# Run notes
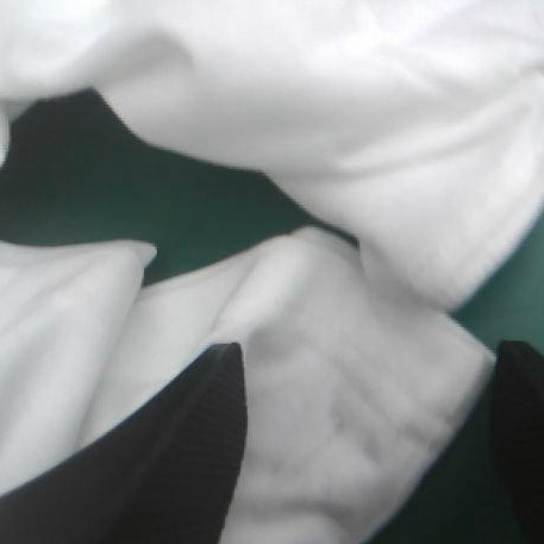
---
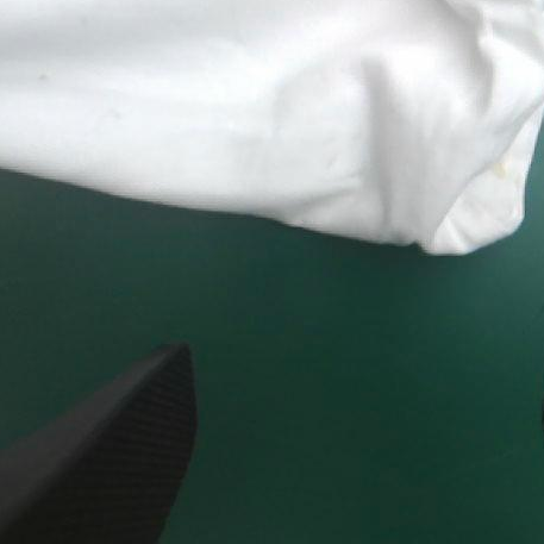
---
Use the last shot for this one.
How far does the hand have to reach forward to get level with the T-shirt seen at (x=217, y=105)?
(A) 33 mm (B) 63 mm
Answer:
(B)
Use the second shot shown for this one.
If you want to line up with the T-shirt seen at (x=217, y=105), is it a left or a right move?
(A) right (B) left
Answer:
(B)
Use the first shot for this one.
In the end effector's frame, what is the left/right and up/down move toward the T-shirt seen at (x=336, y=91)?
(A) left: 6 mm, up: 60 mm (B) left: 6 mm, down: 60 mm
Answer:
(A)
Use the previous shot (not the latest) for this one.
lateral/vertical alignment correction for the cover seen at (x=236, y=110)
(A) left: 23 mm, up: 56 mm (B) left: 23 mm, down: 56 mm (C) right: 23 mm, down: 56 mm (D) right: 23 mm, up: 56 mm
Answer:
(A)
